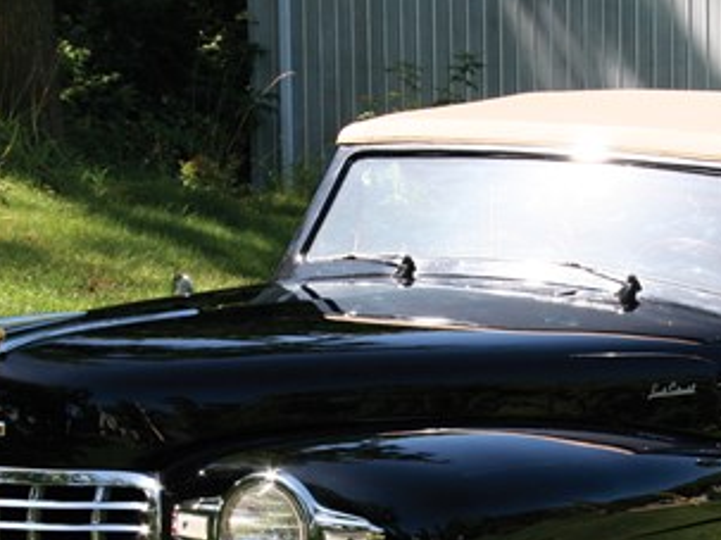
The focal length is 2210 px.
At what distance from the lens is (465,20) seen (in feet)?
57.7

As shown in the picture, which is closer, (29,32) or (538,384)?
(538,384)

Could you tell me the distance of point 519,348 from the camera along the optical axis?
14.4 ft

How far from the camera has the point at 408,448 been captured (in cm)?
391

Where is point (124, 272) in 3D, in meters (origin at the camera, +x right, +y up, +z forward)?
(-1.22, -0.01, 11.51)

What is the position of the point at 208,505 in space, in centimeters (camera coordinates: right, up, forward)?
(-26, -40, 377)

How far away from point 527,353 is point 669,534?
0.48 meters

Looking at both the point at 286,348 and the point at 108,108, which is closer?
the point at 286,348

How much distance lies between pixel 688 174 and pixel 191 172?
11450 millimetres

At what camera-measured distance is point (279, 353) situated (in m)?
4.21

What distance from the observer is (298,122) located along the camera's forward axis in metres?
18.0

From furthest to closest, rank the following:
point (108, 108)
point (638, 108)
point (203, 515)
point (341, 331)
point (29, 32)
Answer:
point (108, 108) > point (29, 32) > point (638, 108) > point (341, 331) > point (203, 515)

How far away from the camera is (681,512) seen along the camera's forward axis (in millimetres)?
4161

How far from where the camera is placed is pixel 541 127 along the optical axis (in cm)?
517

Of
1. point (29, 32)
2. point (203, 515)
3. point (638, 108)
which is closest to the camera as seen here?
point (203, 515)

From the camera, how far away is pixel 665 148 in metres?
4.97

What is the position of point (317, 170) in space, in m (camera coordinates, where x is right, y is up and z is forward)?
(-0.33, 0.77, 17.10)

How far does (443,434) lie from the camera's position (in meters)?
4.03

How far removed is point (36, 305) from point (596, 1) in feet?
26.2

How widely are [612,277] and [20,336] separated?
51.3 inches

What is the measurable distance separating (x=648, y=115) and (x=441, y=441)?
1540 millimetres

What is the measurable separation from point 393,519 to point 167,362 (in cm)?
63

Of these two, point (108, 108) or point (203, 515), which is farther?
point (108, 108)
